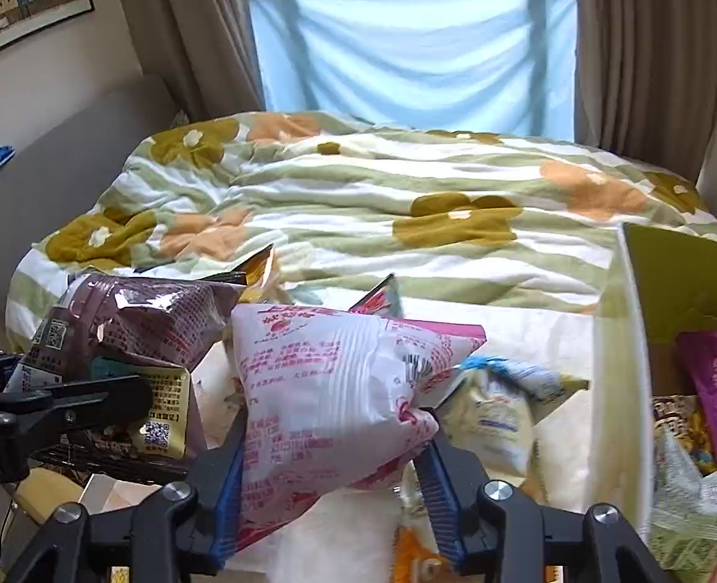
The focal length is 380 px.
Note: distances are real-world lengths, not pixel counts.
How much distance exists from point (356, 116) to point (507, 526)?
1.562 m

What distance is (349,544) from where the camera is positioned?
23.1 cm

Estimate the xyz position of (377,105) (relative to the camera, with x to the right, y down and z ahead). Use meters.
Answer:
(0.083, -0.739, 1.377)

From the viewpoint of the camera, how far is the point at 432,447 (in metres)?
0.089

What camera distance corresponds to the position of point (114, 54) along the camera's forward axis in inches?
41.00

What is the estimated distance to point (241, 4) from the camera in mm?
1061

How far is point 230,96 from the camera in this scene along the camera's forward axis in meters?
1.270

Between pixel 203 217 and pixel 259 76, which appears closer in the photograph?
pixel 203 217

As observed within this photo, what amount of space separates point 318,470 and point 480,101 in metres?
1.483

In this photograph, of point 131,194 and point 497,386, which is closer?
point 497,386

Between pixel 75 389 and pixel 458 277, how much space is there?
61.1 centimetres

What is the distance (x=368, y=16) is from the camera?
1136 millimetres

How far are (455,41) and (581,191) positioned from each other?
771 millimetres

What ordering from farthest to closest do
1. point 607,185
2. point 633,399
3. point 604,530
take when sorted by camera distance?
point 607,185, point 633,399, point 604,530

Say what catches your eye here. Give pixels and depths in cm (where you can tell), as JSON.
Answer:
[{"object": "pale blue sheet", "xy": [414, 42], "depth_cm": 117.4}, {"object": "yellow-green box", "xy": [703, 283]}, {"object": "pink-and-white snack bag", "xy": [332, 387], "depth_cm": 8.1}, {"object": "flowered quilt", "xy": [394, 191], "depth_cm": 87.5}]

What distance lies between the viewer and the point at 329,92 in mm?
1386

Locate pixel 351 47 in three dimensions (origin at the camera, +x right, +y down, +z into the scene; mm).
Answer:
(-12, -937, 1239)

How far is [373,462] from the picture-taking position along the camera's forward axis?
7.8 centimetres
